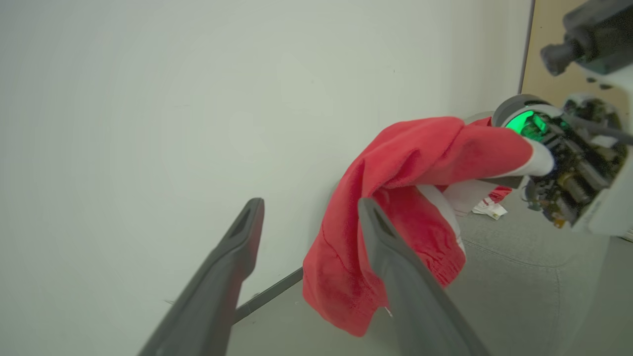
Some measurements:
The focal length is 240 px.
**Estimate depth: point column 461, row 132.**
about 12 cm

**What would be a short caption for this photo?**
Robot arm holding red fabric

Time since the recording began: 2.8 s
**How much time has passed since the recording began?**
2.8 seconds have passed since the recording began.

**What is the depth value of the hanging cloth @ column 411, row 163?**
about 12 cm

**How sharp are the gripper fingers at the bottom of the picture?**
Slightly blurry

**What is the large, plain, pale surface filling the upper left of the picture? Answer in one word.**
Wall

